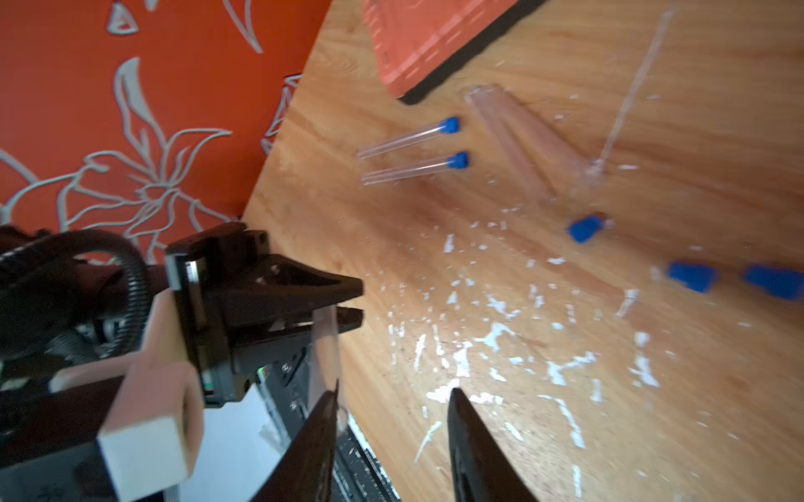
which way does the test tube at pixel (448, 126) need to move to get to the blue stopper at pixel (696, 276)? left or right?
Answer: right
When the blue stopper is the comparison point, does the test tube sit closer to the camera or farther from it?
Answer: farther
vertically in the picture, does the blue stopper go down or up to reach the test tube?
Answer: up
